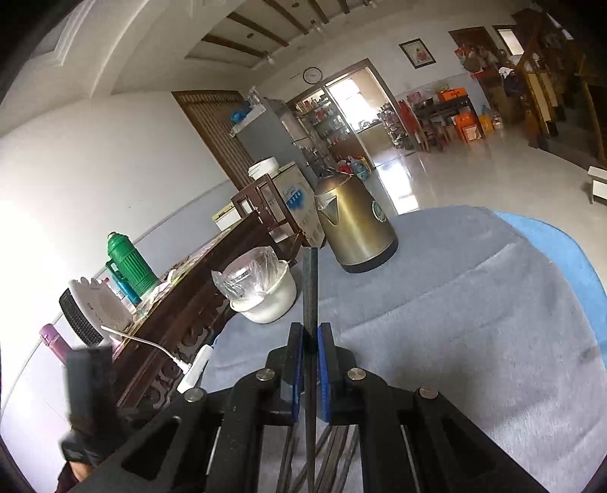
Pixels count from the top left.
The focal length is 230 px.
Operator: The brass kettle at (361, 237) — how wide is it in reality in inches?
Robot: 5.3 inches.
Operator: Measure the brass kettle at (361, 237) for me, longest side. In inches, please.
Robot: 8.9 inches.
Operator: Distance of the brass kettle at (361, 237) from the lens in inches?
Robot: 18.7 inches.
